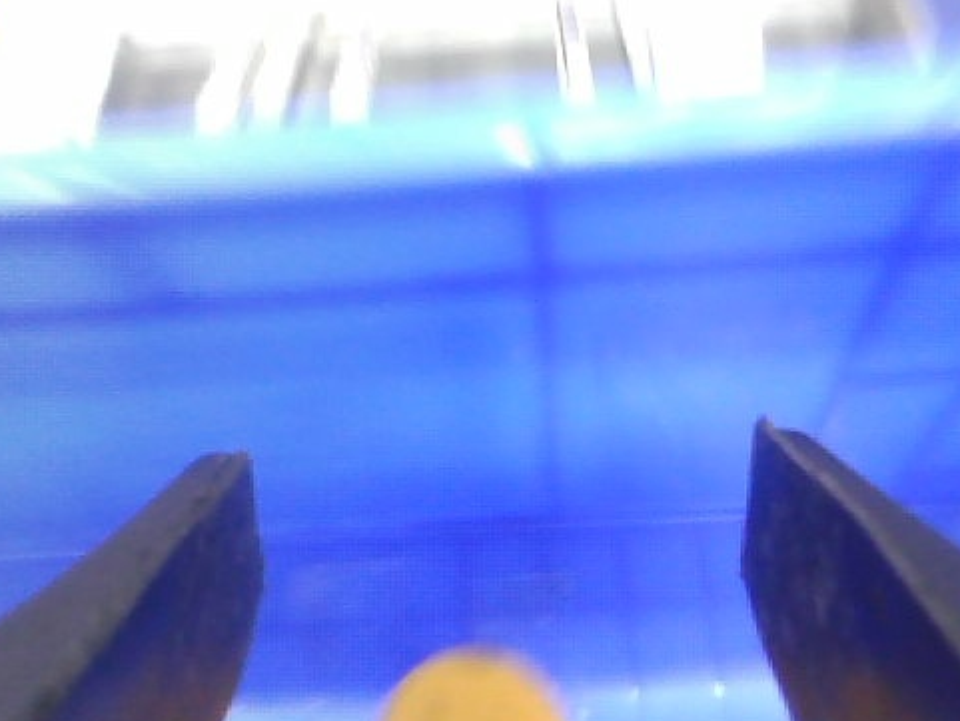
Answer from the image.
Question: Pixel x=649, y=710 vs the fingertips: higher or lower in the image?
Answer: lower

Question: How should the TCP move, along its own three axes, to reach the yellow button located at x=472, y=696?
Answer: left: 0.005 meters, then down: 0.078 meters, then forward: 0.051 meters

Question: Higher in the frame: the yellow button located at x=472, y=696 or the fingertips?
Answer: the fingertips

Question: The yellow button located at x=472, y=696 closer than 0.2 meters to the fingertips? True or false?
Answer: true

